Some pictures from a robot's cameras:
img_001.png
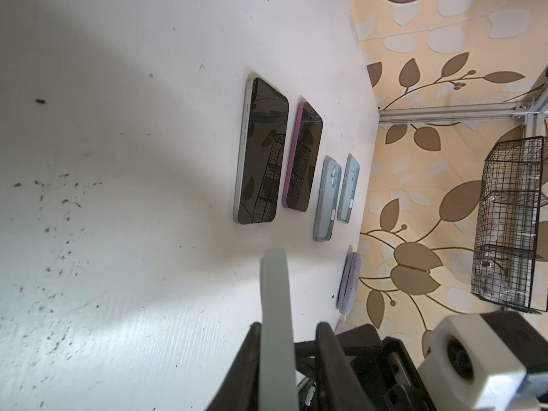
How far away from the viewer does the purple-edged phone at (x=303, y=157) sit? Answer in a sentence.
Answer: Measured from the camera, the purple-edged phone at (x=303, y=157) is 34.4cm away.
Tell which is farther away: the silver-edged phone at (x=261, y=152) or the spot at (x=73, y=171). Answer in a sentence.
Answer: Depth comparison of the silver-edged phone at (x=261, y=152) and the spot at (x=73, y=171): the farther is the silver-edged phone at (x=261, y=152).
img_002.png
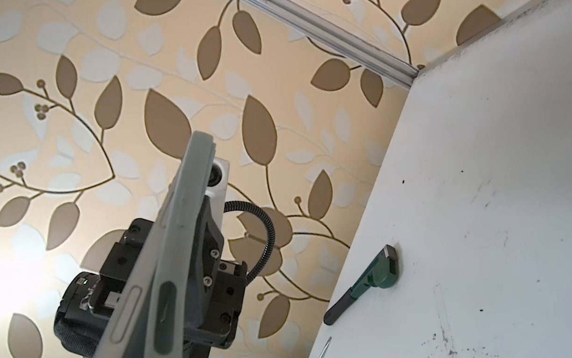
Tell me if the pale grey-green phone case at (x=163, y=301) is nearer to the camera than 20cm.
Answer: yes
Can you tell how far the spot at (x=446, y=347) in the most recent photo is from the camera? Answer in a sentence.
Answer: The spot at (x=446, y=347) in the most recent photo is at a depth of 36.1cm.
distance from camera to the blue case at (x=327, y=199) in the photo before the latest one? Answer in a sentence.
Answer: The blue case at (x=327, y=199) in the photo before the latest one has a depth from the camera of 45.6cm.
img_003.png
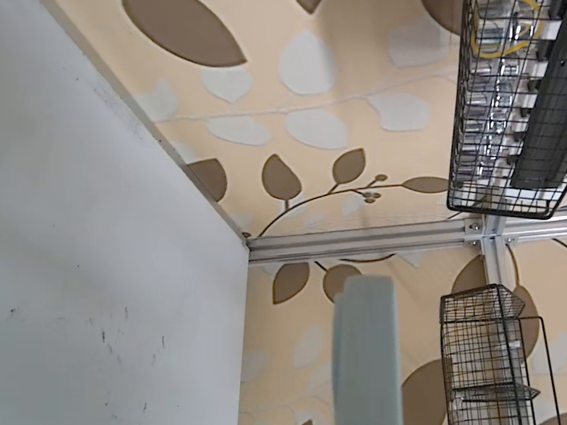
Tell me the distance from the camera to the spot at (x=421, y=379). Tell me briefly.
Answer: The spot at (x=421, y=379) lies at roughly 71.4cm from the camera.
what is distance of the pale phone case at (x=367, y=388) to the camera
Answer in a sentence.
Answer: Measured from the camera, the pale phone case at (x=367, y=388) is 7.8cm away.
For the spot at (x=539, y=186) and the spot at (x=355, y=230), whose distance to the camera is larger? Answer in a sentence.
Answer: Depth comparison of the spot at (x=539, y=186) and the spot at (x=355, y=230): the farther is the spot at (x=355, y=230).
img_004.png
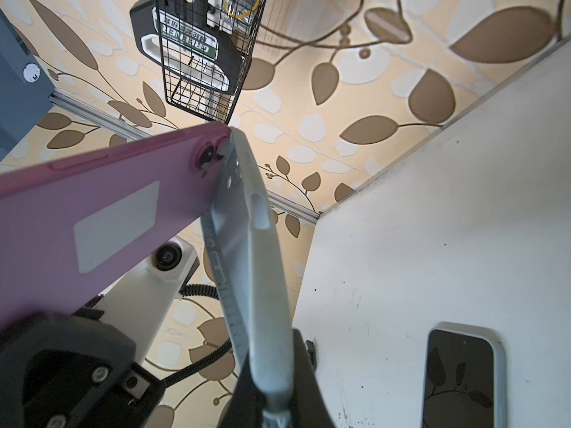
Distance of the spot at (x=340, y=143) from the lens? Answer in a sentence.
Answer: In camera coordinates, the spot at (x=340, y=143) has a depth of 56.1cm.
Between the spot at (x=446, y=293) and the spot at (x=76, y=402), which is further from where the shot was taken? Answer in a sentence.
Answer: Comparing the spot at (x=76, y=402) with the spot at (x=446, y=293), the object at greater depth is the spot at (x=446, y=293).
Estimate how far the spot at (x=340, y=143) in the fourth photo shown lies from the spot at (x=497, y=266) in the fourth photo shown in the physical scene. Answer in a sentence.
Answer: distance from the spot at (x=497, y=266) in the fourth photo shown to the spot at (x=340, y=143) in the fourth photo shown is roughly 37.6cm
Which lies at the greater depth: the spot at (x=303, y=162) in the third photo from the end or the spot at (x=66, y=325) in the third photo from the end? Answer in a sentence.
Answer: From the camera's viewpoint, the farther of the spot at (x=303, y=162) in the third photo from the end and the spot at (x=66, y=325) in the third photo from the end is the spot at (x=303, y=162) in the third photo from the end.
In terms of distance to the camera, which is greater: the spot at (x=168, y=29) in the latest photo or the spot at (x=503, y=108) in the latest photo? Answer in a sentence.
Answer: When the spot at (x=168, y=29) in the latest photo and the spot at (x=503, y=108) in the latest photo are compared by camera distance, the farther is the spot at (x=503, y=108) in the latest photo.
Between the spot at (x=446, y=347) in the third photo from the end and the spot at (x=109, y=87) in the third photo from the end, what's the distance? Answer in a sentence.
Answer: From the spot at (x=446, y=347) in the third photo from the end to the spot at (x=109, y=87) in the third photo from the end it is 75.0cm.
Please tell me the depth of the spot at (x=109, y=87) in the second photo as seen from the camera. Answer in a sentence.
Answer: From the lens, the spot at (x=109, y=87) in the second photo is about 67.7cm away.
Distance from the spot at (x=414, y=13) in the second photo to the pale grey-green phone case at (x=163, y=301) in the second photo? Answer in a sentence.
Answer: The direct distance between the pale grey-green phone case at (x=163, y=301) in the second photo and the spot at (x=414, y=13) in the second photo works out to 68.3cm.
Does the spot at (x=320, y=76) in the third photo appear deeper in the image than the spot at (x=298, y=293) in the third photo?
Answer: no
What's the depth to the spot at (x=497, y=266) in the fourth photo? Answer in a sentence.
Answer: Looking through the camera, the spot at (x=497, y=266) in the fourth photo is about 26.0cm away.
